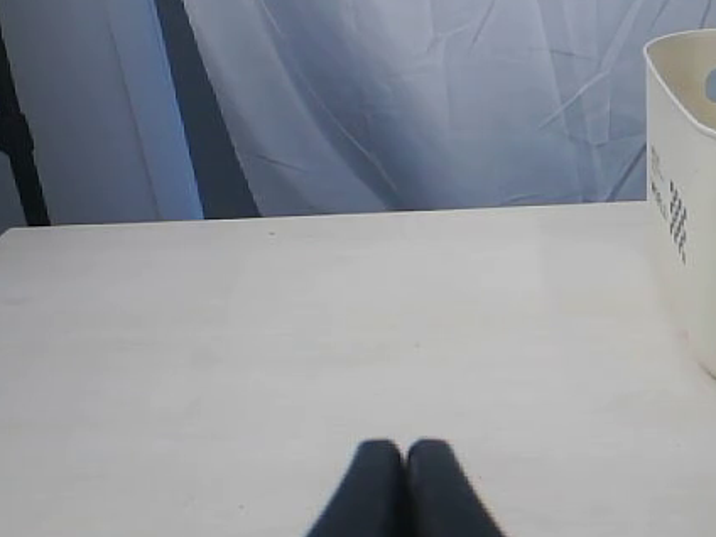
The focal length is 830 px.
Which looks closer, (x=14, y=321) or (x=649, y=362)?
(x=649, y=362)

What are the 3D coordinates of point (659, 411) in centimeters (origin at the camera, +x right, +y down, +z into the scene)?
(16.0, 7.6, 43.4)

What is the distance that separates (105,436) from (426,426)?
0.588ft

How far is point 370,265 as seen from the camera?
0.62 meters

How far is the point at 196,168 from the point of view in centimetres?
104.6

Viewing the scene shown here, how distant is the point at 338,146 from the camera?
0.93 m

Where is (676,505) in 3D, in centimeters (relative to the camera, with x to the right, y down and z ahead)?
(14.5, 10.8, 37.4)

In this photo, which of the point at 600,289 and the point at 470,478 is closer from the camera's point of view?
the point at 470,478

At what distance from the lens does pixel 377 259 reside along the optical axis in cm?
62.8

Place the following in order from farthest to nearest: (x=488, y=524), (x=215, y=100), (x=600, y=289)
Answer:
(x=215, y=100) → (x=600, y=289) → (x=488, y=524)

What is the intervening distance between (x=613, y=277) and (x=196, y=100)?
59.5 cm

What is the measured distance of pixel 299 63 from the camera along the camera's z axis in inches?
34.97

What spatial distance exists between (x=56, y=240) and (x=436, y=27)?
0.40 metres

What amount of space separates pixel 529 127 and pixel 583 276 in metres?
0.28

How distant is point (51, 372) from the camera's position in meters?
0.54

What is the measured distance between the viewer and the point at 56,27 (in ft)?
3.42

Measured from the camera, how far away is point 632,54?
29.48 inches

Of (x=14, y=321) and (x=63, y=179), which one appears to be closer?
(x=14, y=321)

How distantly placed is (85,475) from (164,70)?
67.2 cm

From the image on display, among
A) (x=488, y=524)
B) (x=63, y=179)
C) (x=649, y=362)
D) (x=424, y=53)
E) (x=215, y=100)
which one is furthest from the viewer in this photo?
(x=63, y=179)

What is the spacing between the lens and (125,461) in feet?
1.48

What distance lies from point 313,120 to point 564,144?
0.926 feet

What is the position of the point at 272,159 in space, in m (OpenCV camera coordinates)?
(-0.100, -0.128, 0.981)
